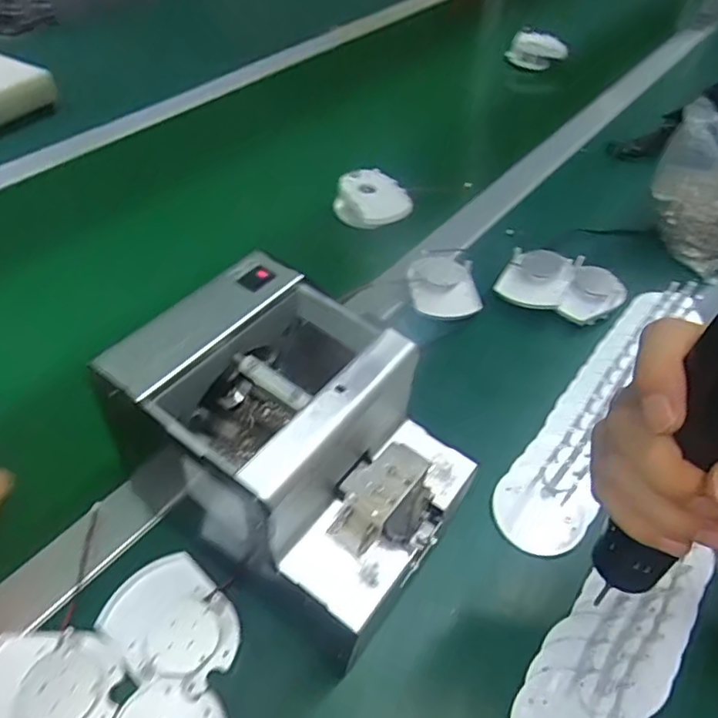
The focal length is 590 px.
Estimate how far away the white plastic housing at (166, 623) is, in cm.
34.3
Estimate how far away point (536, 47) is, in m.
1.02
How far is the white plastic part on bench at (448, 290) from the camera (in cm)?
55.7
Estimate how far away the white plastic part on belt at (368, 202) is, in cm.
64.8
